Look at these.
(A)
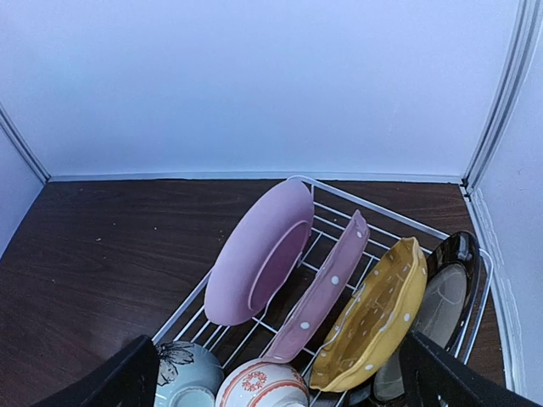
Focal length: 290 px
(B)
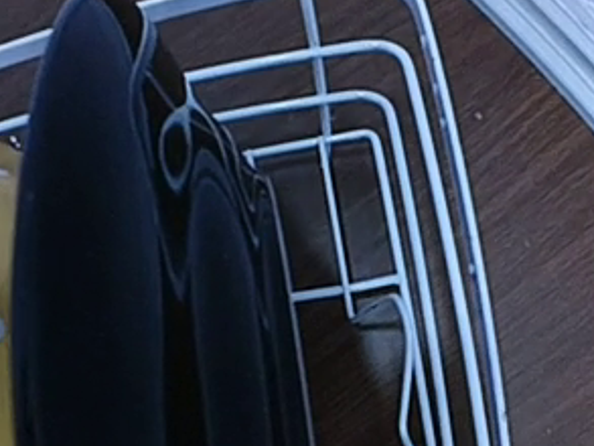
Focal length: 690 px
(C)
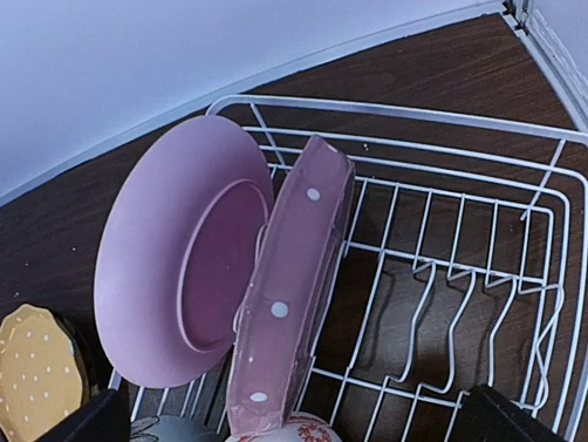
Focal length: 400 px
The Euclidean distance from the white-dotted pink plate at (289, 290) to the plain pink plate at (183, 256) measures three inches.
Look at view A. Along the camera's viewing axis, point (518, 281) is fourteen inches out.
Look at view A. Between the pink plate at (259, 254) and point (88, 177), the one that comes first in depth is the pink plate at (259, 254).
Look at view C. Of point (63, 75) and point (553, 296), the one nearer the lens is point (553, 296).
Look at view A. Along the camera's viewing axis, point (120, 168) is twenty-six inches out.
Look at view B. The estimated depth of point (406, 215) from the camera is eleven inches.
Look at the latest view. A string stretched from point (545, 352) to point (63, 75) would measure twenty-three inches.
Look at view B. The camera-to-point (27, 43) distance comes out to eight inches.
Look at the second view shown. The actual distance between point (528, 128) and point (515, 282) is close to three inches.
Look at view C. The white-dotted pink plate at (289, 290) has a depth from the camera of six inches.
